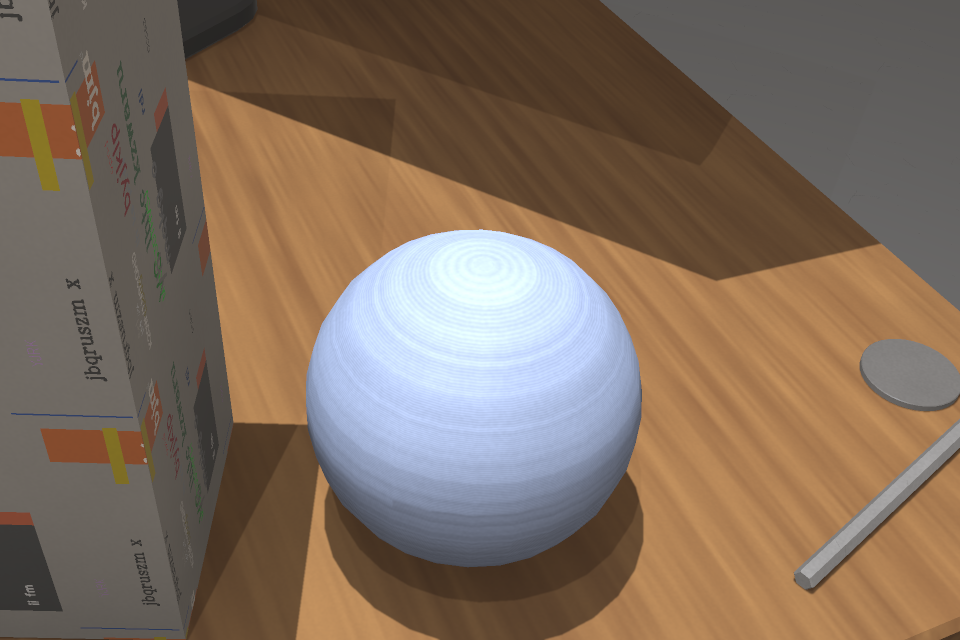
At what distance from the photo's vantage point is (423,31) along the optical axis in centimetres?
41.1

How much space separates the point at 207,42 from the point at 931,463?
0.914ft

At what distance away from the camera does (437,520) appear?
19.1cm

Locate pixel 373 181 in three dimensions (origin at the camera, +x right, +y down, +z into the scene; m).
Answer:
(-0.033, -0.043, 0.333)

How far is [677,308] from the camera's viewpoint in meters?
0.29

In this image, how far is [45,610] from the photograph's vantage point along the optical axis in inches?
7.93

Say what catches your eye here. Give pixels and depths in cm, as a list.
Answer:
- ball (473, 398): 18.4 cm

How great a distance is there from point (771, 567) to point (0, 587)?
0.15 metres

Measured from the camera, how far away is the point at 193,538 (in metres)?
0.21

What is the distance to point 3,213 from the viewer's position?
14.3cm

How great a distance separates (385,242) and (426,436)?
0.435ft

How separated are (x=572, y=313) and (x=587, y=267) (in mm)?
114

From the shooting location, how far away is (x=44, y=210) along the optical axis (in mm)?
143

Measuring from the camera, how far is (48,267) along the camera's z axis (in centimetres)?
14.9

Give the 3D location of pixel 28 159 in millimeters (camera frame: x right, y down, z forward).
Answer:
(-57, -20, 137)

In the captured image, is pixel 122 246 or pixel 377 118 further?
pixel 377 118

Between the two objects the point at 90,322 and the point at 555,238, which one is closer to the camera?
the point at 90,322

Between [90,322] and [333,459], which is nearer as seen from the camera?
[90,322]
